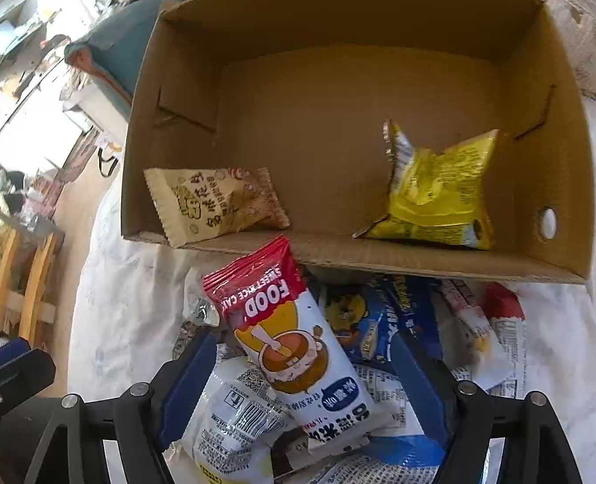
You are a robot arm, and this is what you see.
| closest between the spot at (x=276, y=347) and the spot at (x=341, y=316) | spot at (x=276, y=347) |
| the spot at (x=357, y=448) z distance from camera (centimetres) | 12 |
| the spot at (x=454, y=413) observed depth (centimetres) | 6 |
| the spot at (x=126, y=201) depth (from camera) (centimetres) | 15 |
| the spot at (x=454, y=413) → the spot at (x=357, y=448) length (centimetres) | 9 |
